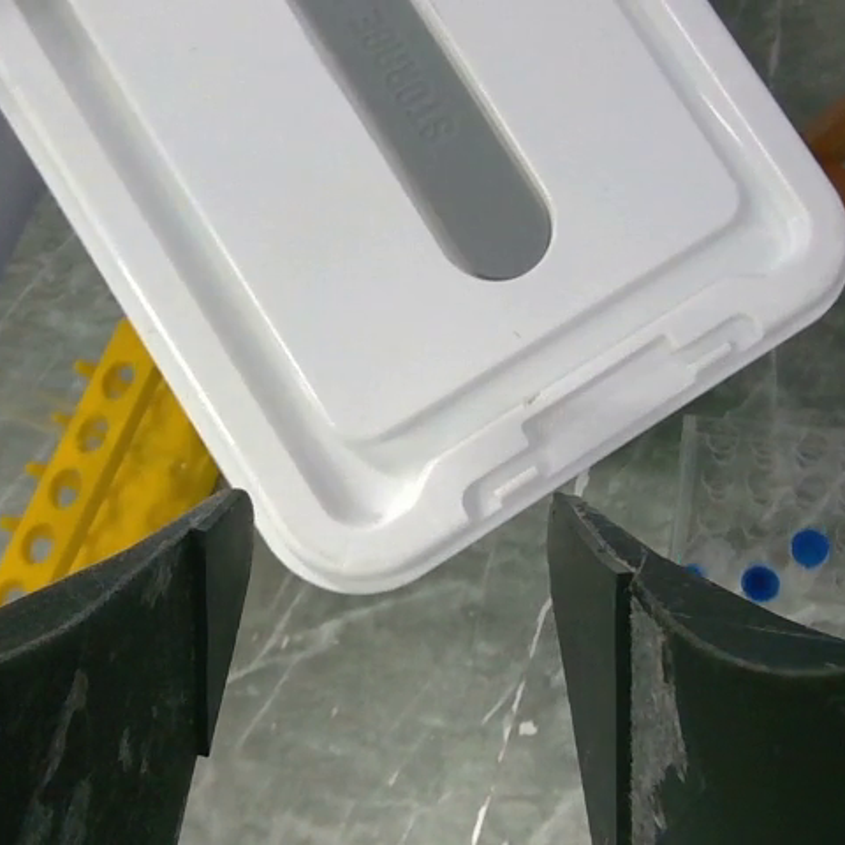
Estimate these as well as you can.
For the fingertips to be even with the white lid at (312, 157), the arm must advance 132 mm.
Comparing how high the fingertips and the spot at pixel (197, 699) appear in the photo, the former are higher.
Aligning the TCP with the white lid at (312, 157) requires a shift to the left.
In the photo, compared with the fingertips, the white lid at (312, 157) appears higher.
